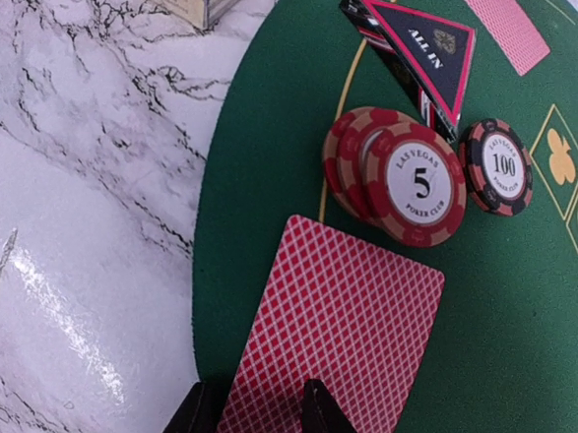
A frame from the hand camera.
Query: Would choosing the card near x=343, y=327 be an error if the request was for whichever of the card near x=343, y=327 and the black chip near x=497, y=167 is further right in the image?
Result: yes
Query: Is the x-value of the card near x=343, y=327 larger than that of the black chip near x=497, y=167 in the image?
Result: no
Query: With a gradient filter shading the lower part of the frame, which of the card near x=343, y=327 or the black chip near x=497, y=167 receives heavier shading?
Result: the card
